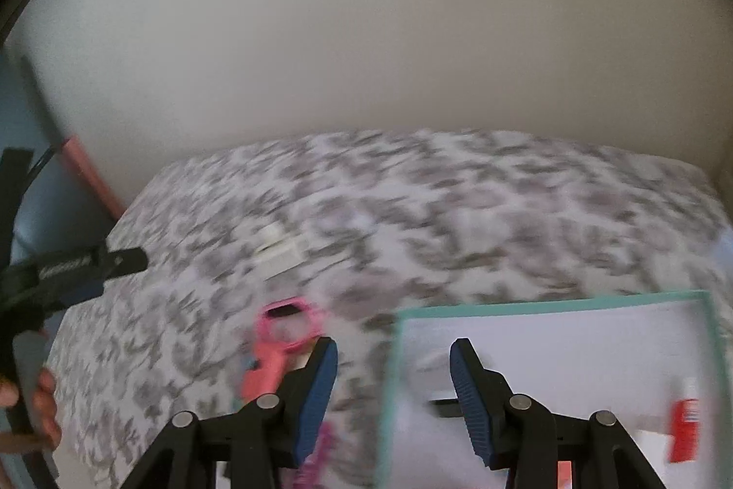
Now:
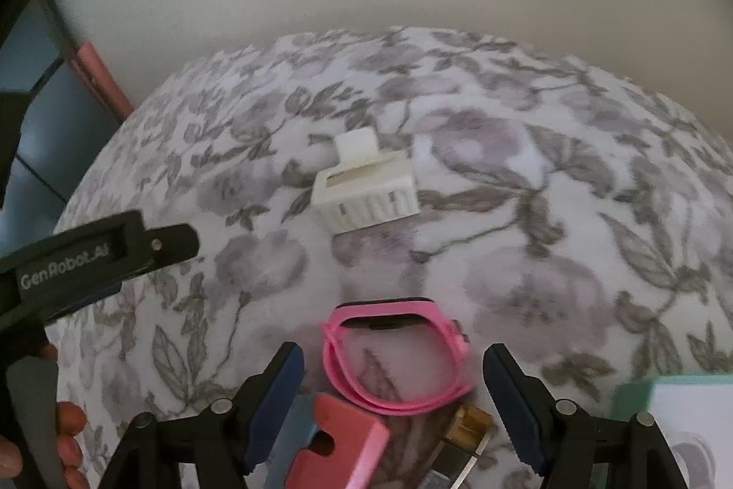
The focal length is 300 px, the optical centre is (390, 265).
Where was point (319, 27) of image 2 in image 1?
[259, 139]
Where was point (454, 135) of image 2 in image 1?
[322, 216]
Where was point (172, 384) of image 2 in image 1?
[186, 370]
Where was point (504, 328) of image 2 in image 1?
[344, 306]
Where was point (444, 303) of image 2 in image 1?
[314, 300]
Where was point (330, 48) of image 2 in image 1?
[266, 160]
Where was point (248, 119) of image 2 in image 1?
[218, 219]
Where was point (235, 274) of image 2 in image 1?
[220, 306]
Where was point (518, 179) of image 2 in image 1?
[353, 233]
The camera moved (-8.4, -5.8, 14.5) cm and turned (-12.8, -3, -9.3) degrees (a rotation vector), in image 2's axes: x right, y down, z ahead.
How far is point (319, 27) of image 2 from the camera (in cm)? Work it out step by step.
Same point in image 1: (259, 139)
Lens distortion: too large to triangulate
Estimated depth ≈ 34.1 cm
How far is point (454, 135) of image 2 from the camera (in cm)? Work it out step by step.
Same point in image 1: (322, 216)
Lens distortion: too large to triangulate
Estimated depth ≈ 16.9 cm
